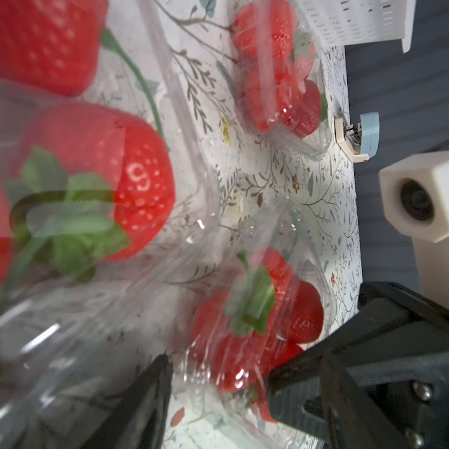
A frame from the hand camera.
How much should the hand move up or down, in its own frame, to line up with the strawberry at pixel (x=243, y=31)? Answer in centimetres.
Up: 11.8 cm.
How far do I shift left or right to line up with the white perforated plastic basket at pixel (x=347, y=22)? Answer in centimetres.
Right: 11.7 cm.
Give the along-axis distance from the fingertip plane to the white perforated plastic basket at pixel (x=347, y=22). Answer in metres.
About 0.288 m.
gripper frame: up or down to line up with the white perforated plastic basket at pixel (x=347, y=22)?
Up.
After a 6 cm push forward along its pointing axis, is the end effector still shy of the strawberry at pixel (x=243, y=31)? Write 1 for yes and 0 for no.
1
